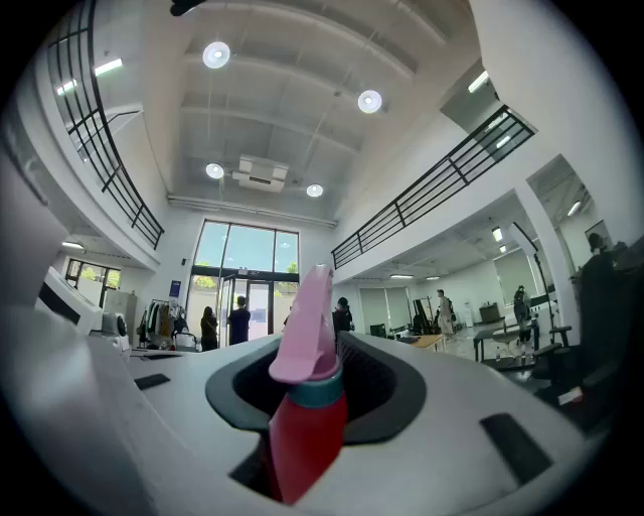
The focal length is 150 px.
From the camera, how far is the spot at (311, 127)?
About 298.1 centimeters
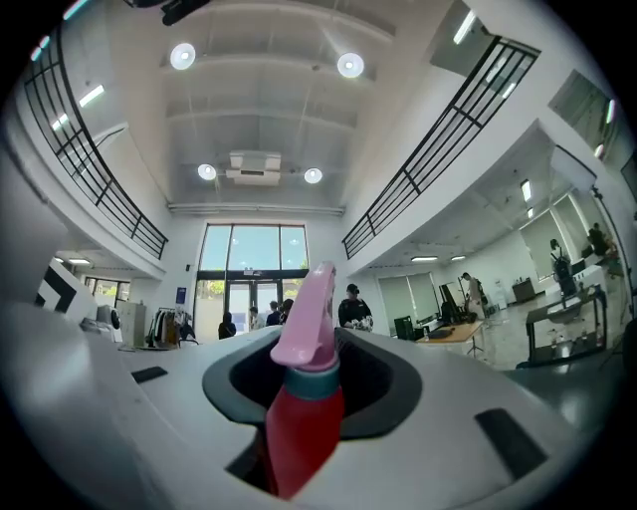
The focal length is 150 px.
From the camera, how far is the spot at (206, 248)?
About 359.1 centimeters
